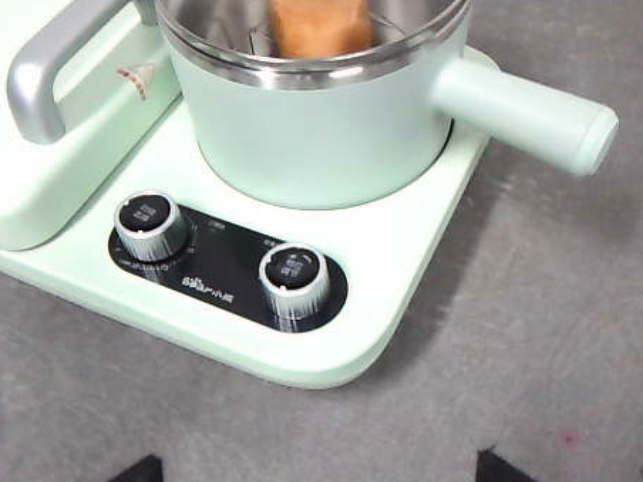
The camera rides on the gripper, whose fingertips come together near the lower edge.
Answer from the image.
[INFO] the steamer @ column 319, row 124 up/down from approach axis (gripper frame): 1.9 in up
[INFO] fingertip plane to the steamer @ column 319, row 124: 8.1 in
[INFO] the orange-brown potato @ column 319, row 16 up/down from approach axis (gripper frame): 3.8 in up
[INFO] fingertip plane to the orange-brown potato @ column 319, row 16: 9.6 in
